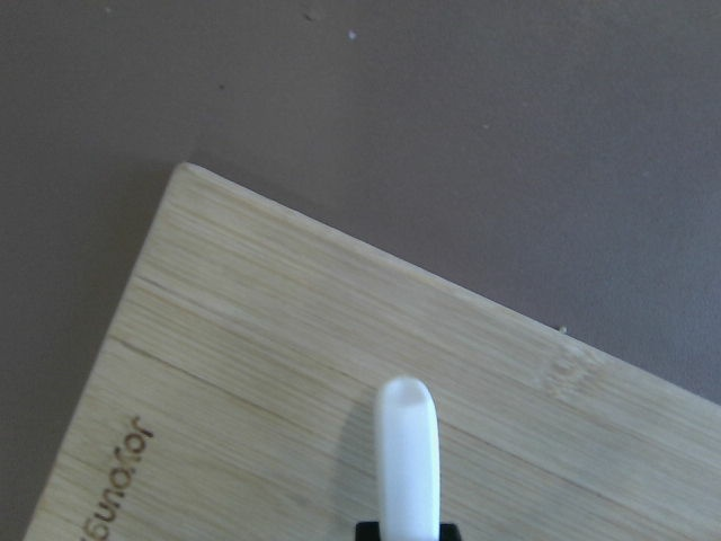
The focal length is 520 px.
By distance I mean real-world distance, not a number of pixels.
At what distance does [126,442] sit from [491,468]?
12.3 cm

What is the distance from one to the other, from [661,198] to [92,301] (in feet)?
0.674

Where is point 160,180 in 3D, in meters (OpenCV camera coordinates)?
(-0.073, -0.032, 0.188)

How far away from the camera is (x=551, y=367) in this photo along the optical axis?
0.167 m

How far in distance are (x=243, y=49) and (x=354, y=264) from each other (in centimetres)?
8.7

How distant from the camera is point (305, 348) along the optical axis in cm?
17.2

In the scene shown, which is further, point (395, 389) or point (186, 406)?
point (186, 406)

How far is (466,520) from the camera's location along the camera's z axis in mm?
171

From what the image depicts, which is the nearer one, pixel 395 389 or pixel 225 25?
pixel 395 389

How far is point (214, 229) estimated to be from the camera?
17.1 cm

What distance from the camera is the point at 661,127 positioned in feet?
0.578

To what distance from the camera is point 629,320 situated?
0.181 meters

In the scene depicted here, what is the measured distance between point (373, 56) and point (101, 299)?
0.431 feet

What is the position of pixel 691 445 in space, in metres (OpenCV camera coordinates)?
(0.105, 0.057, 0.166)

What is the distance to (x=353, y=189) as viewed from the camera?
184 millimetres

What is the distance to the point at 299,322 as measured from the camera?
0.562 ft

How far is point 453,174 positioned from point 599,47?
6.4 cm

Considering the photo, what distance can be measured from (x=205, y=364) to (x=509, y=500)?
0.360 feet

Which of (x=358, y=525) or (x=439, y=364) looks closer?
(x=358, y=525)

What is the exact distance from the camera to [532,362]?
168 millimetres

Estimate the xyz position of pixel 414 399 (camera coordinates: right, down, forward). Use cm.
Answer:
(1.5, 3.8, 15.0)
